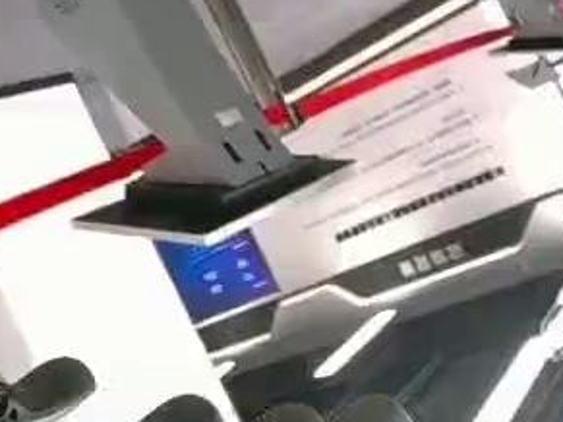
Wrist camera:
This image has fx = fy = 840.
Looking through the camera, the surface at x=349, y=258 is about 9.3 m away.
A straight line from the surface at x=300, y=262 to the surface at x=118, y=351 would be 5.8 m long.
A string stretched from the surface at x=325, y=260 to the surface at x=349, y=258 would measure 0.3 m.
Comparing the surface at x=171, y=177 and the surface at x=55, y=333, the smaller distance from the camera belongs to the surface at x=171, y=177.
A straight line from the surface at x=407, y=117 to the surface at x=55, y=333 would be 5.6 m long.
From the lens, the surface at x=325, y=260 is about 9.5 m away.
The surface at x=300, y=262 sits 9.6 m from the camera.
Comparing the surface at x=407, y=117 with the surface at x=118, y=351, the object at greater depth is the surface at x=407, y=117.
